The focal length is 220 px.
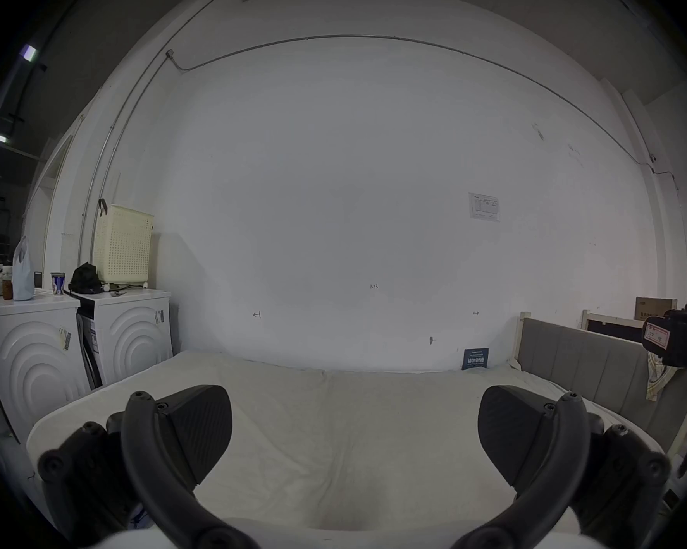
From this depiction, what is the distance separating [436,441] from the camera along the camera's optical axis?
50.5cm

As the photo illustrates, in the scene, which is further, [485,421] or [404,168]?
[404,168]

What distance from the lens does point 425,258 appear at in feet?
3.735

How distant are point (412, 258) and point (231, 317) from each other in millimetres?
1089

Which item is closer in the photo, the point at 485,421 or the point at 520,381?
the point at 485,421

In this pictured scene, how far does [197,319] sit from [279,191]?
3.128 feet

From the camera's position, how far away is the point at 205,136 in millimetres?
1247

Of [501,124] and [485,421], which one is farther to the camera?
[501,124]

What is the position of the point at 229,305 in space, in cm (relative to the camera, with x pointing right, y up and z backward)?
(-67.7, -18.2, -119.6)

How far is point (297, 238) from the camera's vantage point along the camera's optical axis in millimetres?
1182

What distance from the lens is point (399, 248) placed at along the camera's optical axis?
45.20 inches

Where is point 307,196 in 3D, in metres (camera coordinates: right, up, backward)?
(-0.204, 0.441, -1.185)

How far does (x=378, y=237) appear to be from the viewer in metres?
1.156

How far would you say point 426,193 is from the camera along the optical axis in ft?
3.759

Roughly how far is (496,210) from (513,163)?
44.1 cm

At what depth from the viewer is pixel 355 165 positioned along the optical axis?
46.14 inches

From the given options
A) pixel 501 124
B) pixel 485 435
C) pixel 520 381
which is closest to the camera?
pixel 485 435

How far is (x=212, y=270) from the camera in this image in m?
1.212

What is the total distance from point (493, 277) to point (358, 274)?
809 mm

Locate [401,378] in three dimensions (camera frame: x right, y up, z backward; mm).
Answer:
(285, -520, -995)

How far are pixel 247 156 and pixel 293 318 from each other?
3.471 feet

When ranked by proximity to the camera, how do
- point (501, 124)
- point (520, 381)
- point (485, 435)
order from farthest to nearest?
point (501, 124) → point (520, 381) → point (485, 435)

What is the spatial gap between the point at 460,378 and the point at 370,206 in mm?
1036
